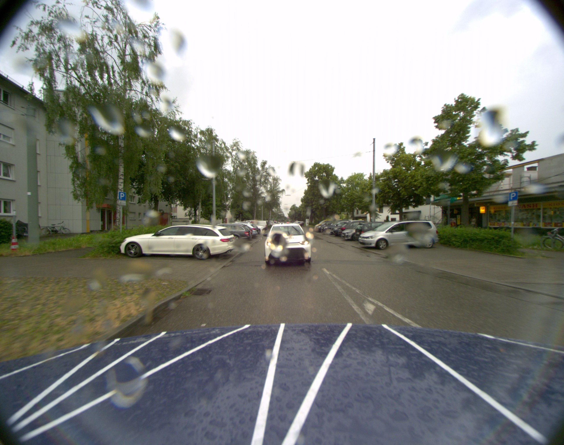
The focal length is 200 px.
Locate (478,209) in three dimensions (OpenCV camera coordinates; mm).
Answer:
(21154, -1609, 21455)

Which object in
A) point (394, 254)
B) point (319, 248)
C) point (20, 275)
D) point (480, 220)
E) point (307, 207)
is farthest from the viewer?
point (307, 207)

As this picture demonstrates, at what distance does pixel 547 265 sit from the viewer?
7.14 meters

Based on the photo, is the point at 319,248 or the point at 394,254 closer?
the point at 394,254

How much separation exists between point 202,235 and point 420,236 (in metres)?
11.6

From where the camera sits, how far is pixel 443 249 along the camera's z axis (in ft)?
36.6

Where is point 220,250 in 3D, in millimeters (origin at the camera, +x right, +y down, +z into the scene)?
(-2660, 1077, 8358)

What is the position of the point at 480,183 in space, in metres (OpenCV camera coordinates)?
(14.81, -3.09, 14.89)

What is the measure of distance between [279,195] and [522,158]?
45216mm

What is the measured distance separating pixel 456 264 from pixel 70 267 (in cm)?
1427

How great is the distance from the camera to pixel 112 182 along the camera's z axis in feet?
44.7

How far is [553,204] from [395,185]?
473 inches

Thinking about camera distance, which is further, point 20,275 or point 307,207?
point 307,207

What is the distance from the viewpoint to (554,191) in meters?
14.1

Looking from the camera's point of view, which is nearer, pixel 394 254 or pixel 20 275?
pixel 20 275

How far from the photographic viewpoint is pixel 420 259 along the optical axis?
9.06m

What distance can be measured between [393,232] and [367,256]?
107 inches

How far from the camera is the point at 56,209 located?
57.7ft

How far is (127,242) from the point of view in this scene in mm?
8445

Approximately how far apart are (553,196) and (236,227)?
24391 millimetres

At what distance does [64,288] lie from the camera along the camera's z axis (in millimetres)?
4996

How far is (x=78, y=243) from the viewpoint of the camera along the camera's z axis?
10.4 metres

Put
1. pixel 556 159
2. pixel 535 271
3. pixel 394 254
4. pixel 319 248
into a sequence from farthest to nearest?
1. pixel 556 159
2. pixel 319 248
3. pixel 394 254
4. pixel 535 271
